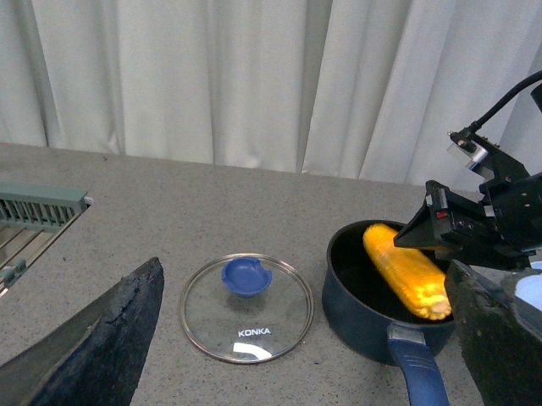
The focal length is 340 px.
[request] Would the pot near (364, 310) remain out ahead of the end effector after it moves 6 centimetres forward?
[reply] Yes.
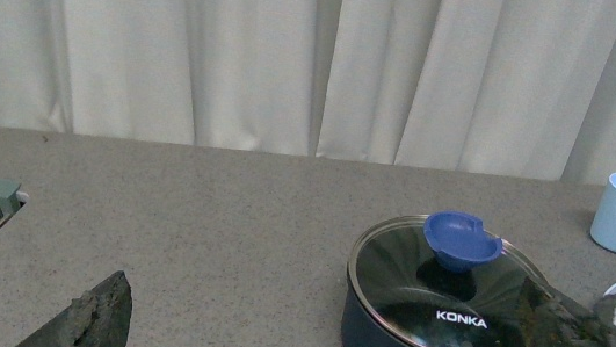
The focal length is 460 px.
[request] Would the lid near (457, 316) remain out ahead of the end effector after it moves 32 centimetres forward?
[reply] No.
